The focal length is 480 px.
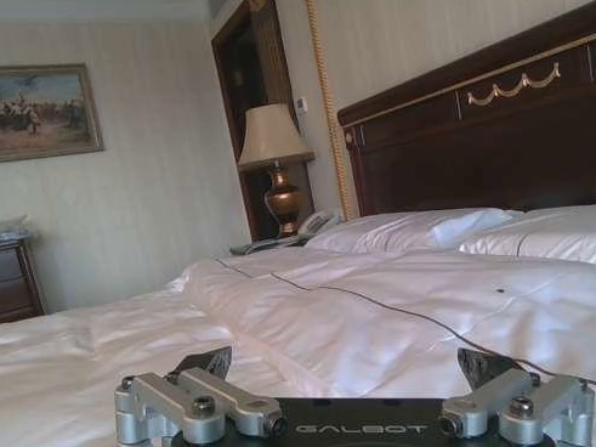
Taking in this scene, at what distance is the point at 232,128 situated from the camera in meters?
3.905

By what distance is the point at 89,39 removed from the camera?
351.8 centimetres

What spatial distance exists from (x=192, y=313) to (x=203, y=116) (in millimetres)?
2894

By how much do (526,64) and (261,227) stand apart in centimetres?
276.2

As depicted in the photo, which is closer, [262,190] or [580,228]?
[580,228]

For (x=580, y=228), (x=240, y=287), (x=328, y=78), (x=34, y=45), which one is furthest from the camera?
(x=34, y=45)

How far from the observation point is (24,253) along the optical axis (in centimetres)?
289.4

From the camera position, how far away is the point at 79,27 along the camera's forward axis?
11.452 feet

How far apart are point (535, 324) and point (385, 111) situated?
1.605 metres

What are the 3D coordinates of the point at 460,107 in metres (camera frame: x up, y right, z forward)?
(0.409, 0.575, 1.668)

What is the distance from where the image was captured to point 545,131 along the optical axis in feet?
4.567

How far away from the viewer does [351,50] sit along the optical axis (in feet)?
7.437

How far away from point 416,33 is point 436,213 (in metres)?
0.718

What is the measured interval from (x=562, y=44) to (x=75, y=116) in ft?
10.432

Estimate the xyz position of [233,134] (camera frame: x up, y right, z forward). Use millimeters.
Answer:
(716, -514, 3909)

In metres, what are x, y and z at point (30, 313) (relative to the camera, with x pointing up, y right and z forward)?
(-0.549, -1.609, 2.907)

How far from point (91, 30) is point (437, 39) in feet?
8.989

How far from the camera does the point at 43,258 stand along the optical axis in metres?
3.361

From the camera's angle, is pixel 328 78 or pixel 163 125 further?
pixel 163 125

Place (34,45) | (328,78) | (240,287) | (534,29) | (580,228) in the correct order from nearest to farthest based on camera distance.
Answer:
(580,228)
(240,287)
(534,29)
(328,78)
(34,45)

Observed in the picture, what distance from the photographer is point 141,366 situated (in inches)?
33.30

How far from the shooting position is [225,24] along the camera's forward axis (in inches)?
139.43

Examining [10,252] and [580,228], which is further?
[10,252]
